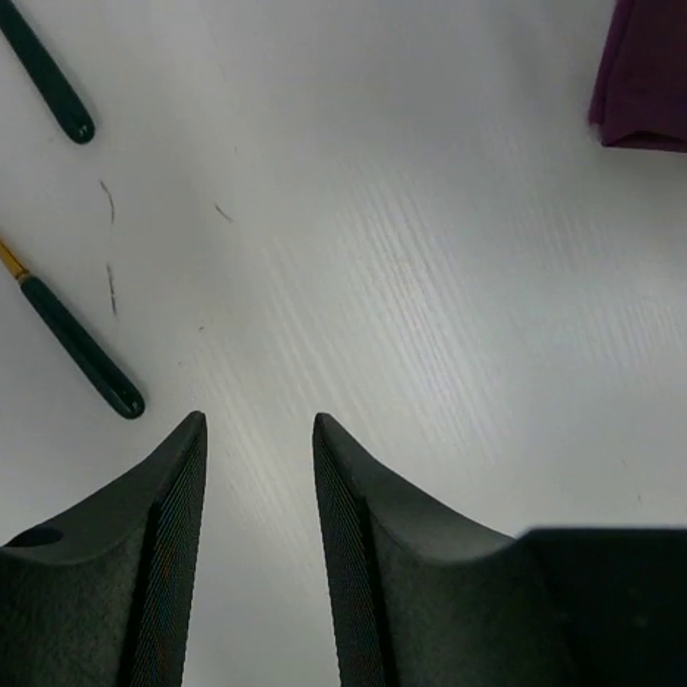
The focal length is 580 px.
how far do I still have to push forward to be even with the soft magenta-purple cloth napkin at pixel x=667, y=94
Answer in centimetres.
16 cm
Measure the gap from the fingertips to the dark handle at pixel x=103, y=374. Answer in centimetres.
15 cm
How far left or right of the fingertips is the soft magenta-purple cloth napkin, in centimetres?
18 cm right
